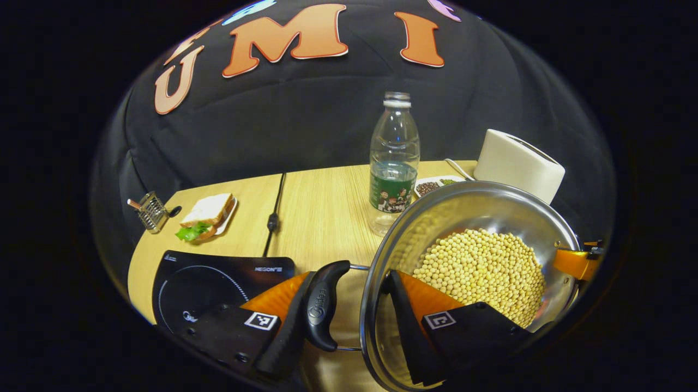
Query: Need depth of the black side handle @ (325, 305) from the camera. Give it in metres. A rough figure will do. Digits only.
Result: 0.09
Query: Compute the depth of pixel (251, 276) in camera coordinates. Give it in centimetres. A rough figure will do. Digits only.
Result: 17
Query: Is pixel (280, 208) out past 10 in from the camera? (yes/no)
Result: yes
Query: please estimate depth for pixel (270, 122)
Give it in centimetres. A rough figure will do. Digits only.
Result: 39
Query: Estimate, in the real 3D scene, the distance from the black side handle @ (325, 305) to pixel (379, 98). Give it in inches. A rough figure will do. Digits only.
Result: 19
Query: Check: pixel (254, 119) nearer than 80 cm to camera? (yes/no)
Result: yes
